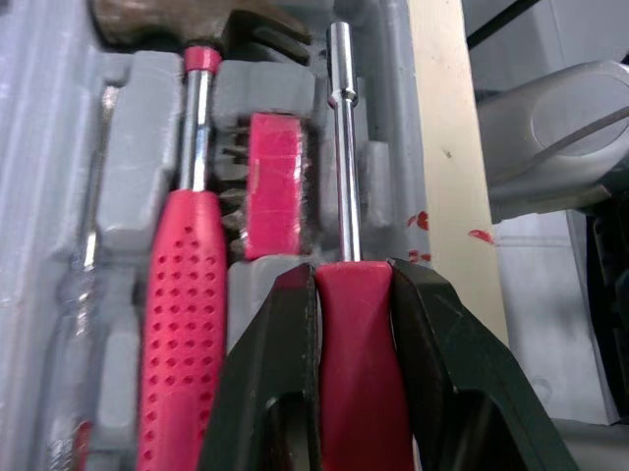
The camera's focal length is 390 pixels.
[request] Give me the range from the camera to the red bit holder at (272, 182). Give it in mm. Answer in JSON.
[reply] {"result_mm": 118}
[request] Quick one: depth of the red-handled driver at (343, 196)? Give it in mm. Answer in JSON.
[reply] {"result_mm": 108}
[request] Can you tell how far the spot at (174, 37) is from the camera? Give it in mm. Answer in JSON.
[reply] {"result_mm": 131}
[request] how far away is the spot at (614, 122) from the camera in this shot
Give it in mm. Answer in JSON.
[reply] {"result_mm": 226}
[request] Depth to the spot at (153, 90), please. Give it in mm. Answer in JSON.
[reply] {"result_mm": 121}
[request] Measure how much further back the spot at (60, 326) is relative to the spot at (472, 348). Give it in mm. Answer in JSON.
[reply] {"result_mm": 40}
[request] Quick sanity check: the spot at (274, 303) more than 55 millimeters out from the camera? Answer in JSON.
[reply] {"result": true}
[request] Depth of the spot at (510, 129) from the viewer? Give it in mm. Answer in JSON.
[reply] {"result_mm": 267}
